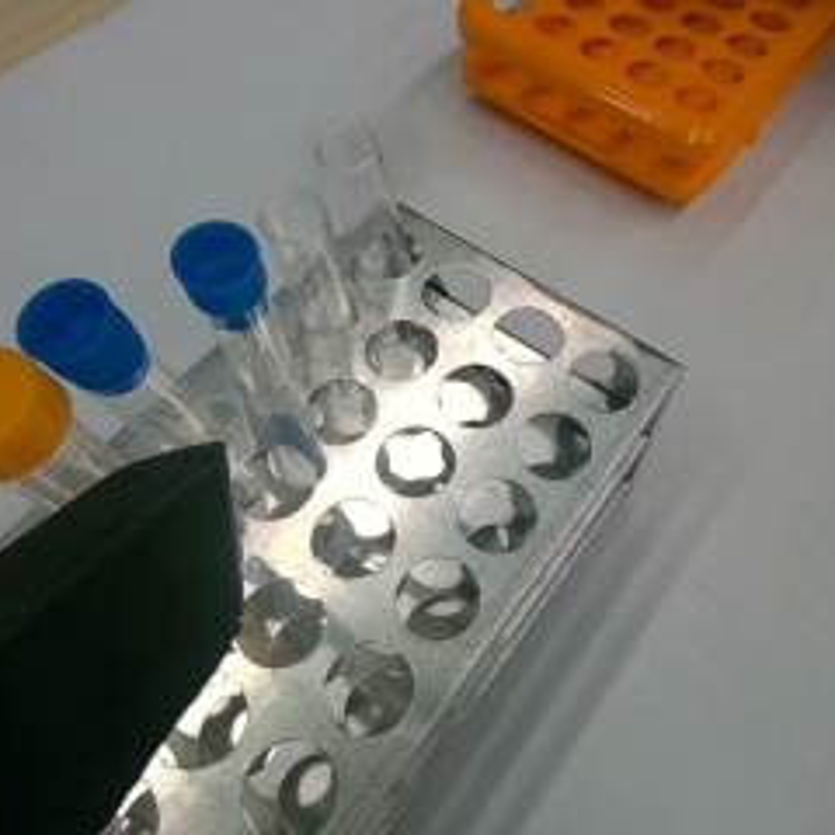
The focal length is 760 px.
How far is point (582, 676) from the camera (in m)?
0.230
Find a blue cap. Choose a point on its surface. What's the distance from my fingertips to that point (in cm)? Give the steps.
Where the fingertips would meet: pixel (604, 461), depth ≈ 11.2 cm
Blue cap: pixel (78, 335), depth ≈ 12.9 cm
Forward = object depth - fingertip depth = 12.9 - 11.2 = 1.7 cm
Right of the fingertips ≈ -8.9 cm
Down from the fingertips ≈ -2.0 cm
Total distance = √(forward² + right² + down²) = √(1.7² + (-8.9)² + (-2.0)²) = 9.3 cm
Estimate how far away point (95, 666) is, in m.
0.063
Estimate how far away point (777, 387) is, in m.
0.288
